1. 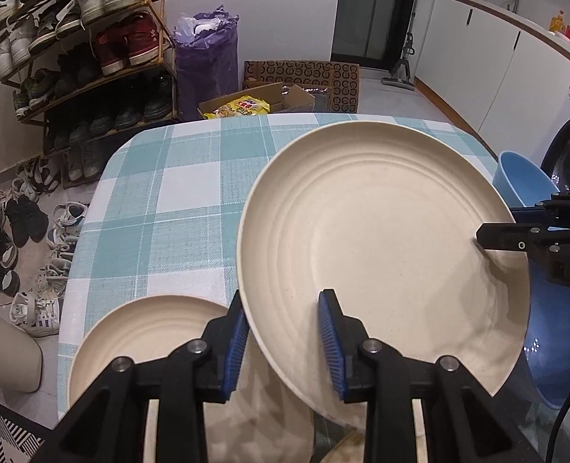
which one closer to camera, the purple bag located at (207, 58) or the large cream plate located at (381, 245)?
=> the large cream plate
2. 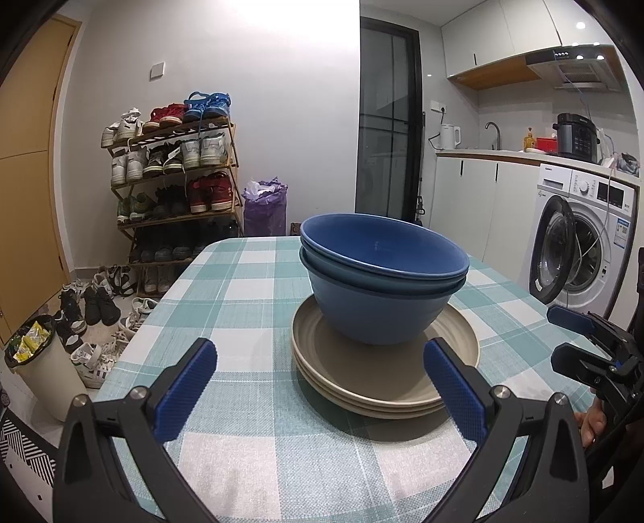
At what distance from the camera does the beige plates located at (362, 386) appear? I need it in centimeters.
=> 19.4 cm
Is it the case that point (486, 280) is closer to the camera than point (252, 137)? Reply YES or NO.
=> YES
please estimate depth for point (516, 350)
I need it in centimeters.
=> 23.8 cm
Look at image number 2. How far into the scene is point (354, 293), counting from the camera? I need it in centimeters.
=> 17.9 cm
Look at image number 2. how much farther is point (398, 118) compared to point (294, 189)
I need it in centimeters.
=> 50.3 cm
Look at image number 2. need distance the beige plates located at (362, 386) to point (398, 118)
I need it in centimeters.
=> 221.8 cm
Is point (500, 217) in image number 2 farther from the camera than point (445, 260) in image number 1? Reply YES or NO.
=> YES
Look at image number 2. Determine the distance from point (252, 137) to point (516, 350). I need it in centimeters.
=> 135.1 cm
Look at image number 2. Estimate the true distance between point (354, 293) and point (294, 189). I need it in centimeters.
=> 120.8 cm
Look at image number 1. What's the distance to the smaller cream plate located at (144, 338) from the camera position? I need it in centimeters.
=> 18.0 cm
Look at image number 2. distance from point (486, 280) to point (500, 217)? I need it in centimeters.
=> 121.6 cm
